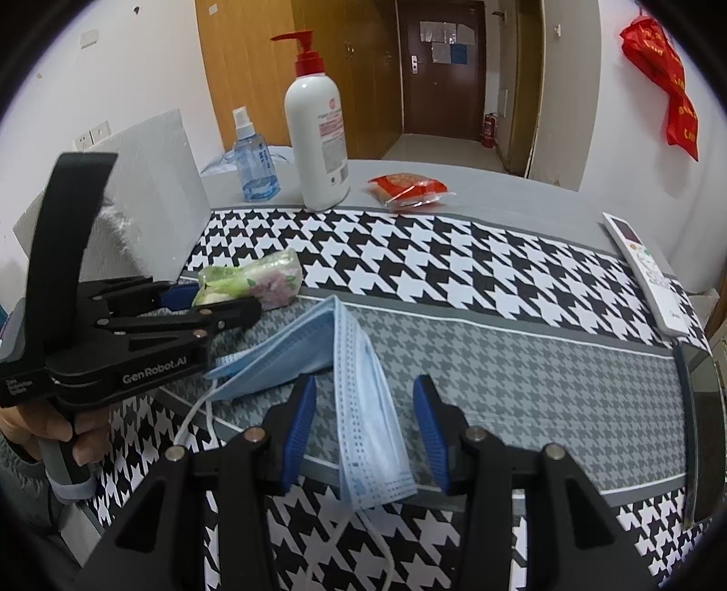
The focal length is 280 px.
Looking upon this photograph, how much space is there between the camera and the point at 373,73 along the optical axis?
172.9 centimetres

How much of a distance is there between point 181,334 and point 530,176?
2099 mm

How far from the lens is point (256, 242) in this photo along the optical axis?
0.260 metres

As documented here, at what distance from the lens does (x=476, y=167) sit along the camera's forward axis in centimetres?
223.0

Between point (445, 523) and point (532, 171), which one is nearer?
point (445, 523)

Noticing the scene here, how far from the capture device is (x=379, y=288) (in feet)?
0.658

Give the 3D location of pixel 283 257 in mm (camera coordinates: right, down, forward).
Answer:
(-55, -36, 183)

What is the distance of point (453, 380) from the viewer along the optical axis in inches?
5.82

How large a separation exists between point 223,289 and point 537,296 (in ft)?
0.745

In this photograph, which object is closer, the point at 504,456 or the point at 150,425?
the point at 504,456

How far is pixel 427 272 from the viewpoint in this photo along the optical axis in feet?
0.686

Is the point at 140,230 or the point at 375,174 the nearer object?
the point at 140,230

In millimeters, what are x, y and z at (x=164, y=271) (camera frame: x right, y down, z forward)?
(-191, -36, 216)

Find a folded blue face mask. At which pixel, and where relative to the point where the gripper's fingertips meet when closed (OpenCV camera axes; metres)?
(359, 400), offset (-0.003, -0.004, -0.033)

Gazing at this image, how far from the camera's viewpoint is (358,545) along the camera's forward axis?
9.4 centimetres

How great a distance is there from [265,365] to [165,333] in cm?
5.3

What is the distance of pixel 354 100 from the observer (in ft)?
5.076
